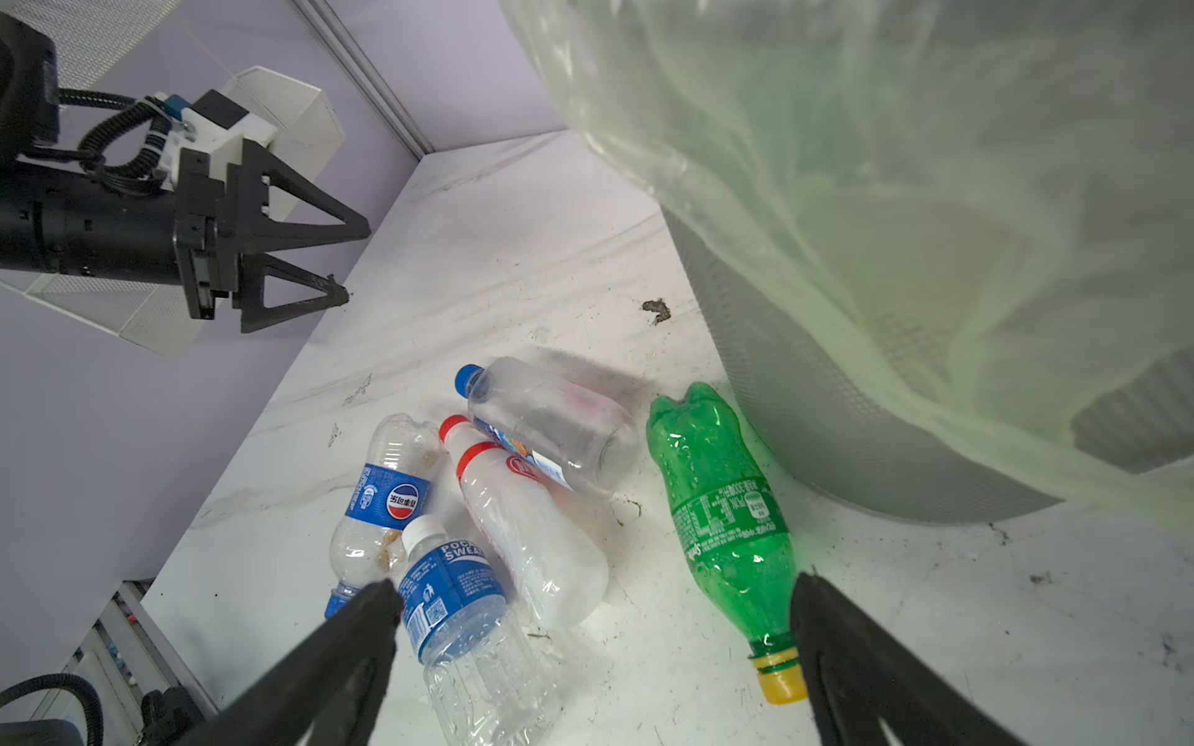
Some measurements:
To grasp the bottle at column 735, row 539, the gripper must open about 0.06 m.
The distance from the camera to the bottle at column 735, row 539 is 0.22 m.
